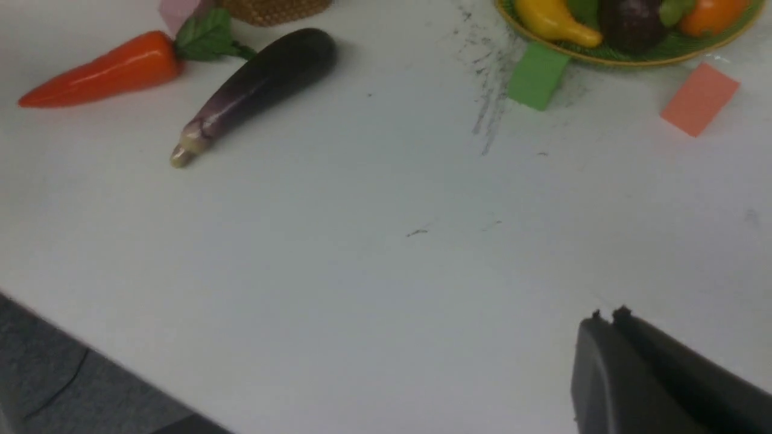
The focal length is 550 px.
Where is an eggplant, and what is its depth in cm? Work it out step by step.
Location: (259, 84)
Edge pixels: (179, 135), (332, 38)
Size in pixels = sqrt((332 - 179)**2 + (135 - 38)**2) = 181 px
True size ~ 16.0 cm
Depth = focal length * true size / size in pixels = 550 * 16.0 / 181 = 48.6 cm
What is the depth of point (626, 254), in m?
0.42
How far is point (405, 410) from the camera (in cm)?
38.4
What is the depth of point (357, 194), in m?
0.46
